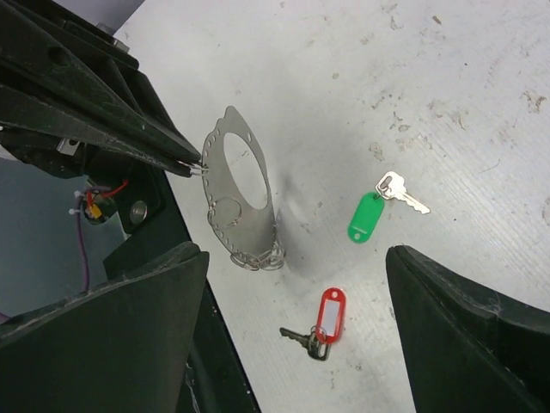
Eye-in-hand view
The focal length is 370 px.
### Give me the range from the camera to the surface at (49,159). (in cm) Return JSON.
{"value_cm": 41.5}

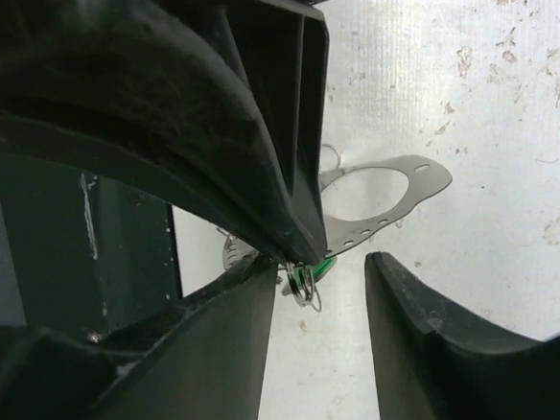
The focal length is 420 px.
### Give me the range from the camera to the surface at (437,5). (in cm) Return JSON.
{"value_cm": 28.1}

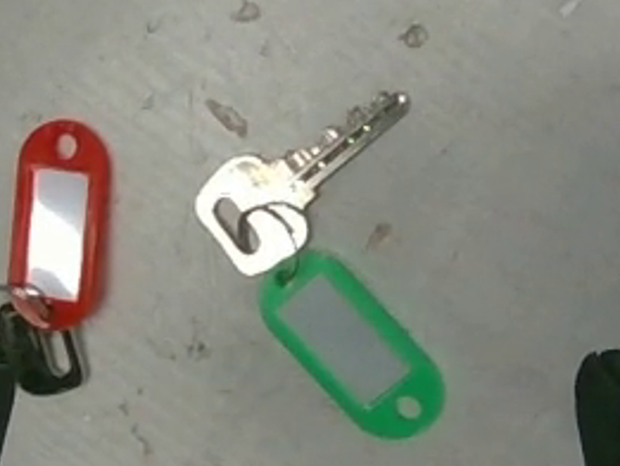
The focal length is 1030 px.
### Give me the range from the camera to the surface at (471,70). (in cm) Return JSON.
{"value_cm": 21.3}

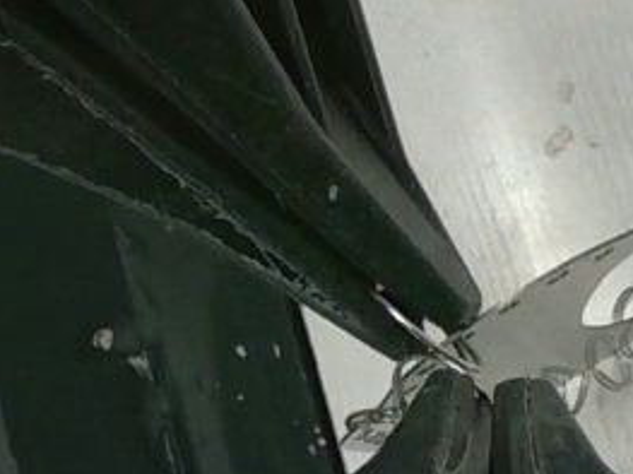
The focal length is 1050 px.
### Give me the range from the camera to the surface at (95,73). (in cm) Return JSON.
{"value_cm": 13.4}

